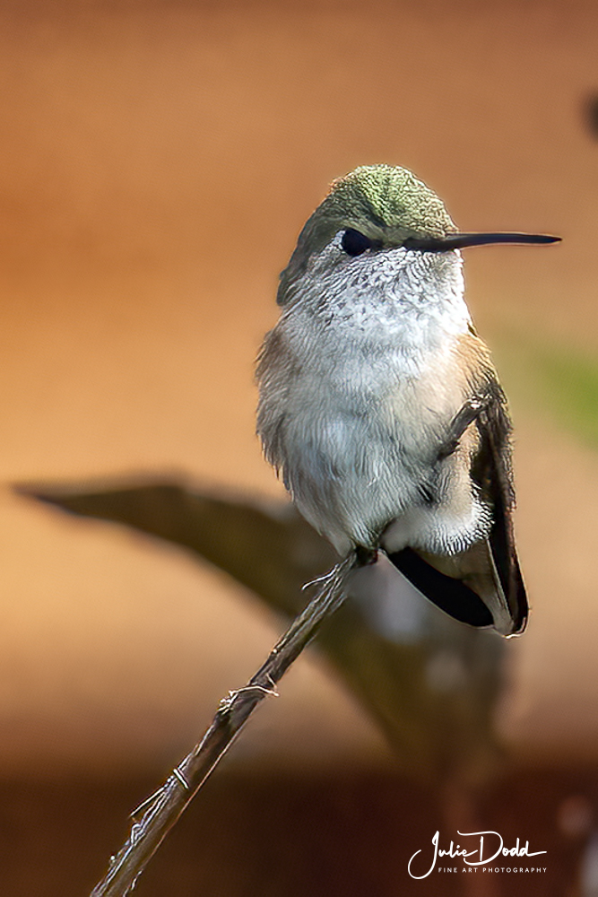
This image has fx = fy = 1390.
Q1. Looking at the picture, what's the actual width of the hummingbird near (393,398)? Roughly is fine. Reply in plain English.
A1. For the hummingbird near (393,398), the width is 27 mm.

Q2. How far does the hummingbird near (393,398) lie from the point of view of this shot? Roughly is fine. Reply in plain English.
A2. The hummingbird near (393,398) lies at roughly 151 mm from the camera.

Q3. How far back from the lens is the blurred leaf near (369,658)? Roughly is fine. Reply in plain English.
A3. The distance between the lens and the blurred leaf near (369,658) is 167 mm.

